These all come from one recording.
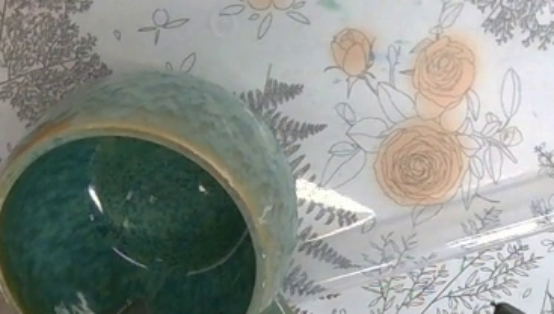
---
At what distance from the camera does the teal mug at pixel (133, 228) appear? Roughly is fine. 11 inches
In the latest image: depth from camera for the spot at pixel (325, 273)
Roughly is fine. 12 inches
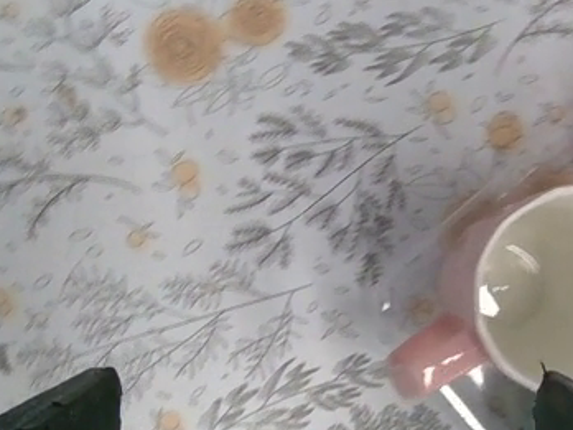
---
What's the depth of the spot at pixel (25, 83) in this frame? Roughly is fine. 15 inches
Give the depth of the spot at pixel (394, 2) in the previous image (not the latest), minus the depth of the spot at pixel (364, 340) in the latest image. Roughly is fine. -4 inches
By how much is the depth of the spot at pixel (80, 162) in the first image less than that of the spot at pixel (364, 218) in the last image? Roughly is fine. 4 inches
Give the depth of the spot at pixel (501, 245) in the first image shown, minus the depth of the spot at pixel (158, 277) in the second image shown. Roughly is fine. -3 inches
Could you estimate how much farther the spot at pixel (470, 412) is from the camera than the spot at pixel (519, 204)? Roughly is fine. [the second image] 4 inches
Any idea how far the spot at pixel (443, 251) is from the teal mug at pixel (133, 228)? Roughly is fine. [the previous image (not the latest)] 6 inches
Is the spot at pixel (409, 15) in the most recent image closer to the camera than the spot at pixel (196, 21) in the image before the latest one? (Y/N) N
